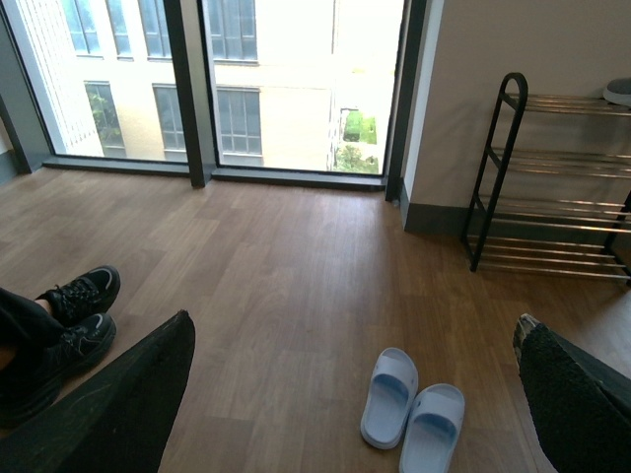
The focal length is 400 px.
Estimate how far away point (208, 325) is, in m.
0.854
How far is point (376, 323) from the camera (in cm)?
86.6
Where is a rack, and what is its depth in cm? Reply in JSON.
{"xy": [577, 260], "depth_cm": 108.3}
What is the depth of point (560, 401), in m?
0.082
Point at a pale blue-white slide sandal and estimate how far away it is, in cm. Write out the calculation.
Location: (392, 388)
Edges: (373, 445), (404, 353)
Apparent size = sqrt((404 - 373)**2 + (445 - 353)**2) = 97 px
True size ~ 18.0 cm
Depth = focal length * true size / apparent size = 400 * 18.0 / 97 = 74.2 cm
